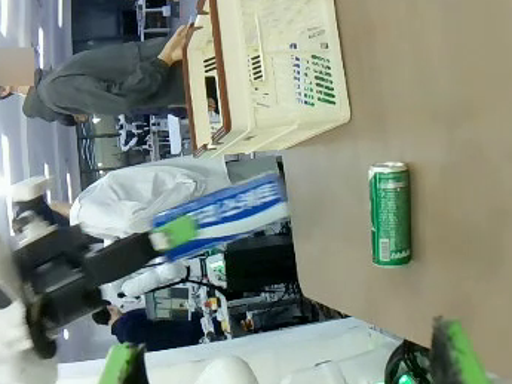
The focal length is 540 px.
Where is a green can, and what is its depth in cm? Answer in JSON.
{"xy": [389, 178], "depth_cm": 66.4}
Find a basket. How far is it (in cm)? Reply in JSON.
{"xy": [263, 52], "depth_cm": 79.1}
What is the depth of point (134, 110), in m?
1.957
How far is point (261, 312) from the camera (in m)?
3.700
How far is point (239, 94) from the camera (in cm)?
76.9
